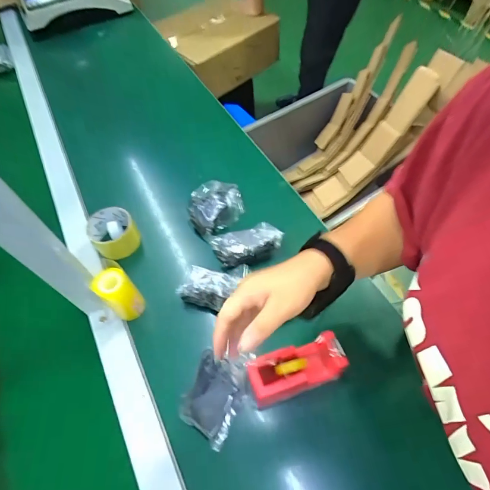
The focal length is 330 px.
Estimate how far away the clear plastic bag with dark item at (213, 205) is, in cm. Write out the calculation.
Edge pixels: (213, 180), (213, 234)
Real span ≈ 10.8 cm
Span in the image = 234 - 180 = 54 px
Depth = focal length × real span / span in the image = 330 × 10.8 / 54 = 66.0 cm
